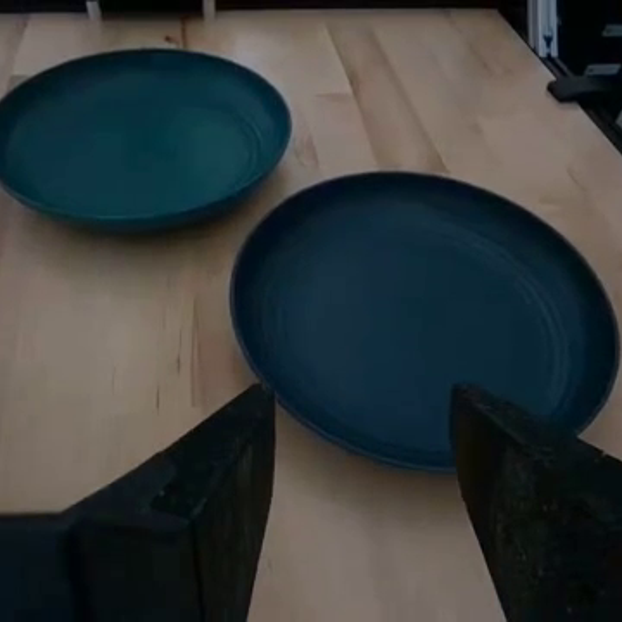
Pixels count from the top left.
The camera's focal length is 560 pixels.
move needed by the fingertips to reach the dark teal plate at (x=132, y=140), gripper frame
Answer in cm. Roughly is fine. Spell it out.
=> left by fifteen centimetres, up by four centimetres, forward by thirty-two centimetres
